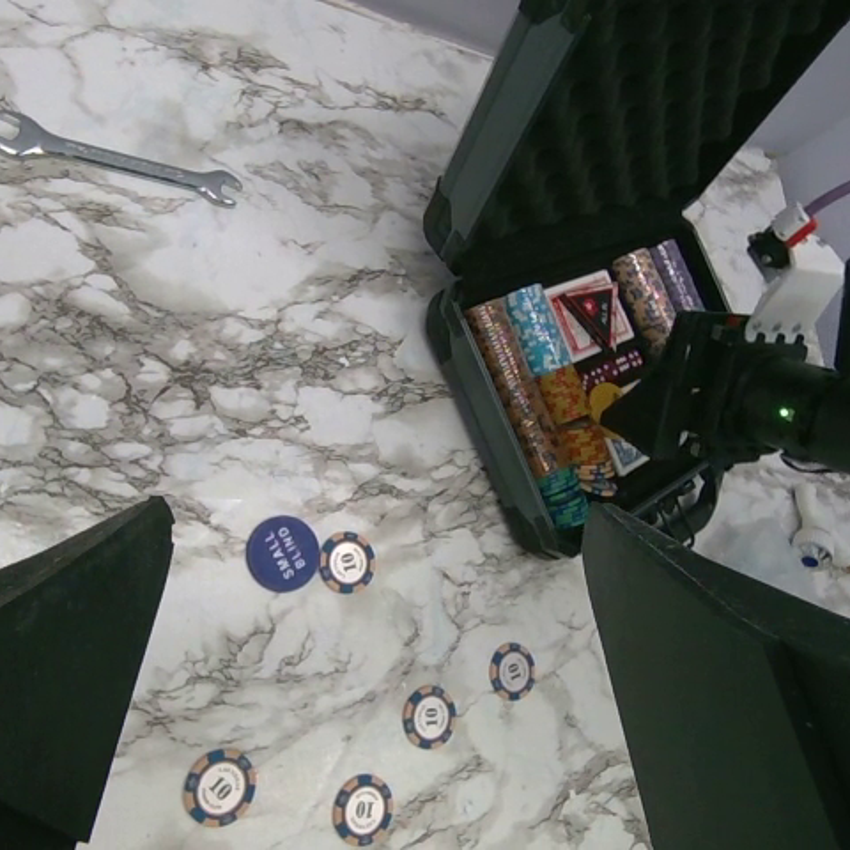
Operator: How far must I translate sideways so my jaws align with the wrench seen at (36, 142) (centimeters)?
Robot: left: 21.7
Operator: 19 centimeters forward along the gripper axis — would that still leave it short of the wrench? (yes/no)
Robot: yes
